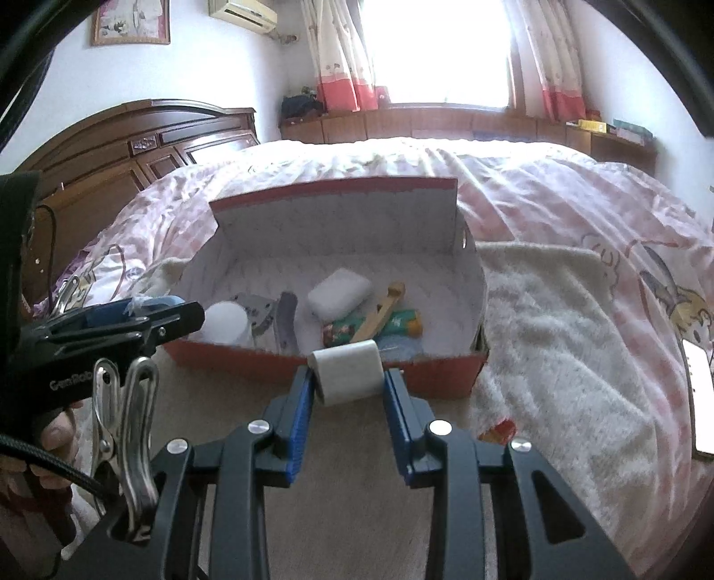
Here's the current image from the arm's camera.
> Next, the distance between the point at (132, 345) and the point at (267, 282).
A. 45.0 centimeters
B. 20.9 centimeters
B
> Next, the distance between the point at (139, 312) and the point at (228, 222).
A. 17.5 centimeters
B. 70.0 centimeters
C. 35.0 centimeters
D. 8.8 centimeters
A
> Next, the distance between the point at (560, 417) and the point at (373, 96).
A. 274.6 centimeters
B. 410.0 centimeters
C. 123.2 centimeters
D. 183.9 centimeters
A
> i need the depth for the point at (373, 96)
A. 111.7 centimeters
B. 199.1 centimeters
B
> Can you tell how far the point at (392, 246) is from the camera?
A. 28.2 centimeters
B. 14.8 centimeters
A
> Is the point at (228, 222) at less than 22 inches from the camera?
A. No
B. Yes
B
